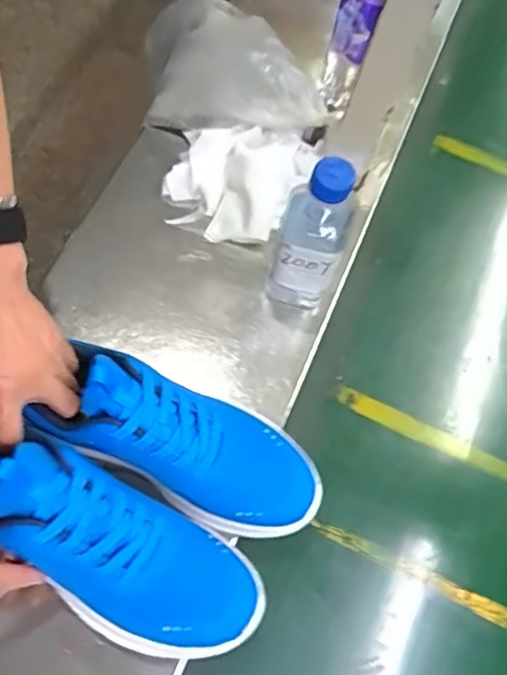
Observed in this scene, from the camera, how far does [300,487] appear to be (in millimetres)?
469

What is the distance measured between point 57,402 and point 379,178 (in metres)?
0.43

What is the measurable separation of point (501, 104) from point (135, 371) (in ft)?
2.14

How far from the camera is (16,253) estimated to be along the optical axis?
1.267 feet

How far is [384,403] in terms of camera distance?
0.58 m

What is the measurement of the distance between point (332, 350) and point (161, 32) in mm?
536

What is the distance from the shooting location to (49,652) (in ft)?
1.45

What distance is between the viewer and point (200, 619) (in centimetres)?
41.0

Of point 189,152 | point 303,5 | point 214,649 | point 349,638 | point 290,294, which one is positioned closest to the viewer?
point 214,649

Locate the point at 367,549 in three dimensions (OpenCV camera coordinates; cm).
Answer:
(9.4, 18.2, 52.4)

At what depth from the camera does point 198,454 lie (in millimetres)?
434

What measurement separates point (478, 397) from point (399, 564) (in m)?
0.18

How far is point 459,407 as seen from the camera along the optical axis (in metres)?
0.60

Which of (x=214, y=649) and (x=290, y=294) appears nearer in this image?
(x=214, y=649)

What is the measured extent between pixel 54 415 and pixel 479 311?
1.428ft

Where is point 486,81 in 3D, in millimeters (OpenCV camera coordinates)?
(303, -339, 839)

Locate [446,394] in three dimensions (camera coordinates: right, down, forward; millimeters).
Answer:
(182, 55, 599)

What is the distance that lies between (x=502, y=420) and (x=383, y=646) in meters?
0.24

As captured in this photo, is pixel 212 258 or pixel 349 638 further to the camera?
pixel 212 258

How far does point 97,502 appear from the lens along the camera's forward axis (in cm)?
39.4

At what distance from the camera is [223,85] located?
62.4cm

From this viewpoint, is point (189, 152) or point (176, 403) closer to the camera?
point (176, 403)

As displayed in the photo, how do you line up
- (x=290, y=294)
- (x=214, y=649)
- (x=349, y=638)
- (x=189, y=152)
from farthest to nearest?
(x=189, y=152) → (x=290, y=294) → (x=349, y=638) → (x=214, y=649)
